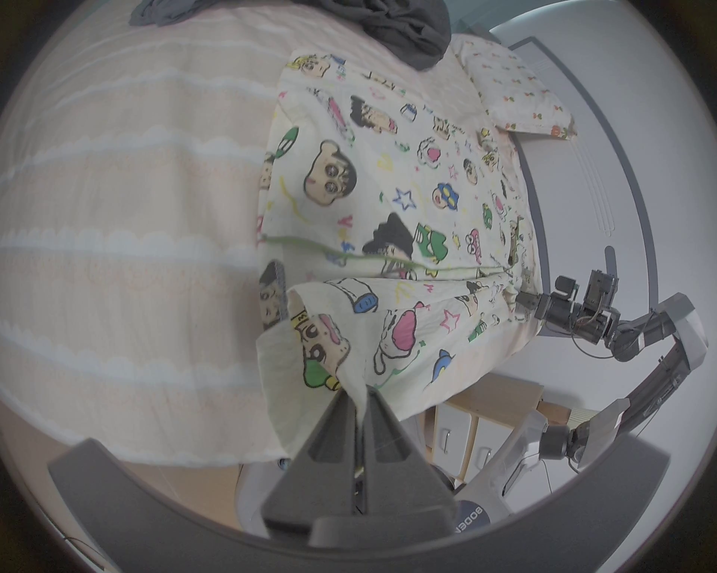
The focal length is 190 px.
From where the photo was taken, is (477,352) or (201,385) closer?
(201,385)

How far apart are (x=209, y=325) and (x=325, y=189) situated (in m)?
0.12

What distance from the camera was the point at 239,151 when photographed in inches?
4.20

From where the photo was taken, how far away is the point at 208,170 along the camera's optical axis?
3.80 inches

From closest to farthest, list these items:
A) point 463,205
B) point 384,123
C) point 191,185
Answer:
1. point 191,185
2. point 384,123
3. point 463,205

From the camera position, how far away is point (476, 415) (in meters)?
0.54

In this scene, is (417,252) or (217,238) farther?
(417,252)

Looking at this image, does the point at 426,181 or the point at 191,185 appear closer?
the point at 191,185

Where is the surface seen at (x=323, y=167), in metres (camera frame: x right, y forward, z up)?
(-0.025, 0.127, 0.087)

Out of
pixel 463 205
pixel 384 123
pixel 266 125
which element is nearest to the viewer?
pixel 266 125

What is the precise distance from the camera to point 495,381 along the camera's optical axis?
69.8 centimetres

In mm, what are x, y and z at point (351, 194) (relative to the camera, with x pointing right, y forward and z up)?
(-4, 137, 69)

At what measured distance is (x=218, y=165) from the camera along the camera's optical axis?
10.0 cm

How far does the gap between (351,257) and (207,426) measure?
0.16 meters

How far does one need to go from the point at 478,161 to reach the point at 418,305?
13.13 inches

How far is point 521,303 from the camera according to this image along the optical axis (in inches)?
11.82

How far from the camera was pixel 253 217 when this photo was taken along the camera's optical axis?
113mm

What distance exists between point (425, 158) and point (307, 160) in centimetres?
15.8

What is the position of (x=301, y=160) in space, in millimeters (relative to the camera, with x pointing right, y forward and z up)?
(-40, 122, 91)

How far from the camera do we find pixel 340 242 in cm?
13.7

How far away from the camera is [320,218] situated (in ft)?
0.42

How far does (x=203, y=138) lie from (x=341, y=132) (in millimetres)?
106

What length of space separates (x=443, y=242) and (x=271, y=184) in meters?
0.18
